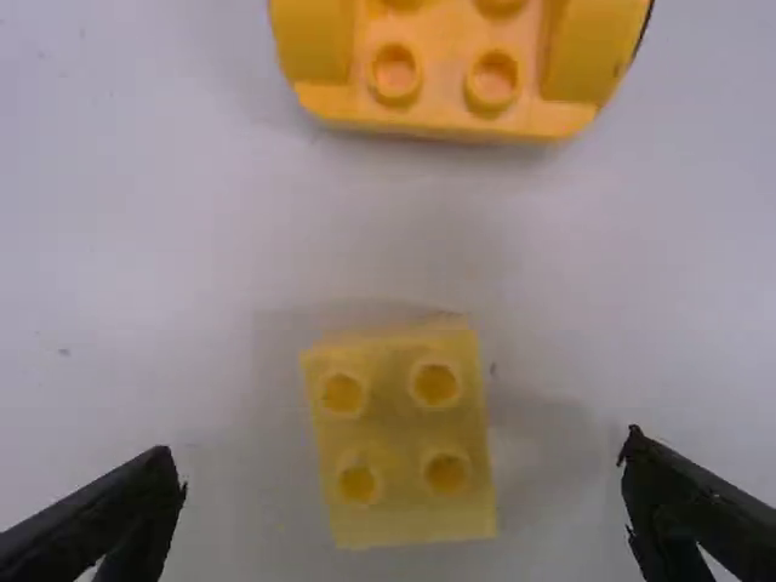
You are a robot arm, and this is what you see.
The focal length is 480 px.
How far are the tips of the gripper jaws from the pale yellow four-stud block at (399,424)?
0.6 in

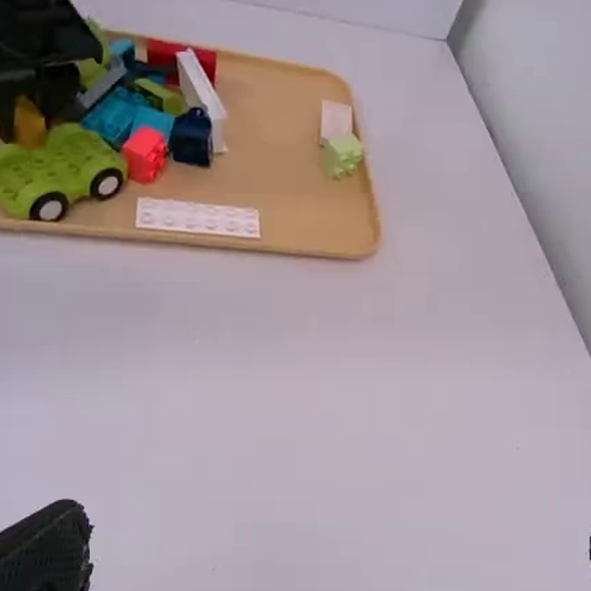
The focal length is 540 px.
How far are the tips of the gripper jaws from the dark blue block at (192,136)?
16.6 in

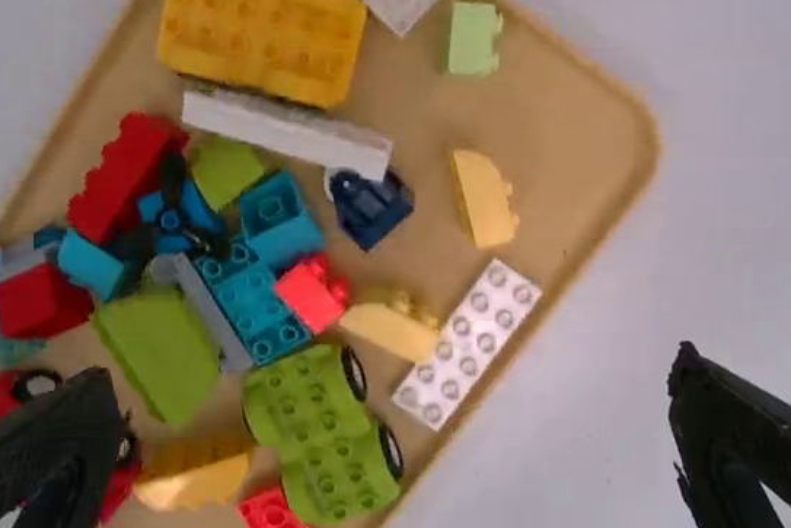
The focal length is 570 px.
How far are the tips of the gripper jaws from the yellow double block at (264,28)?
8.7 in

